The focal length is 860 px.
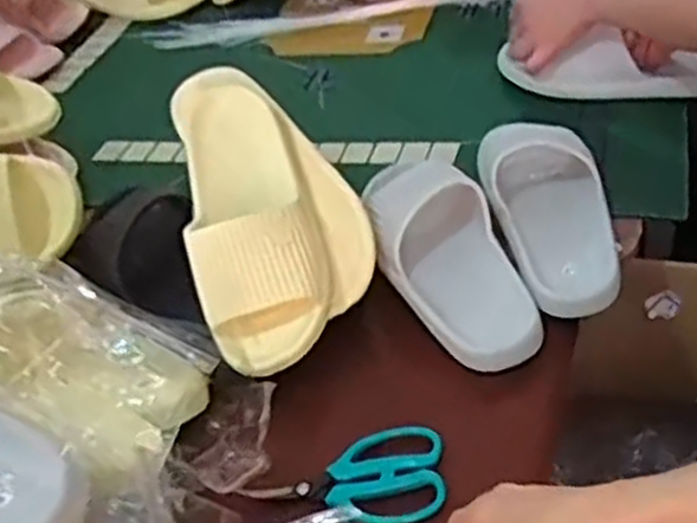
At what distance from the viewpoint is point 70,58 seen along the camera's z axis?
4.302 ft

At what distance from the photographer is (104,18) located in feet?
4.698

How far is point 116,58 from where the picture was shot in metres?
1.335

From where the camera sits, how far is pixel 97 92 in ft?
4.182

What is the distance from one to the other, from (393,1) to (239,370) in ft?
2.376

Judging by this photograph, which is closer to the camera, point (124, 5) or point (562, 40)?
point (562, 40)

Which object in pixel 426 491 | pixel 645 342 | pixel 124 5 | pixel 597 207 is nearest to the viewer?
pixel 426 491

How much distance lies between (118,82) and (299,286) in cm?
66.3

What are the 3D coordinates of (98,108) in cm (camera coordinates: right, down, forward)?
(-30.7, -18.8, 124.9)

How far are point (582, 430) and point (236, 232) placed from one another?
506mm

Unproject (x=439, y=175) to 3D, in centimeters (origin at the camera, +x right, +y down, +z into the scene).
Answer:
(8.6, -7.7, 80.7)

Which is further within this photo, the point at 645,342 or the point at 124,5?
the point at 124,5

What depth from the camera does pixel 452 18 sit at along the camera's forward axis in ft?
3.999

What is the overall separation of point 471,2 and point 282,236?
64.9cm

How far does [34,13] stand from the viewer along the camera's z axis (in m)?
1.311

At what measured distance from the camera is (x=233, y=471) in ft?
2.172

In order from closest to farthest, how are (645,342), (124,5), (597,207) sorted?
(597,207) → (645,342) → (124,5)

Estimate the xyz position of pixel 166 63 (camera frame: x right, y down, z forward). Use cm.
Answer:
(-23.1, -25.8, 129.4)

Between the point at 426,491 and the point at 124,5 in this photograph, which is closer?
the point at 426,491

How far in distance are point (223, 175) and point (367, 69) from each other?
1.456 feet

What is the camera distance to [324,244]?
2.540 ft

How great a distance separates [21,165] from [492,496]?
22.08 inches

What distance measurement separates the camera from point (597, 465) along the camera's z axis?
1.011 metres
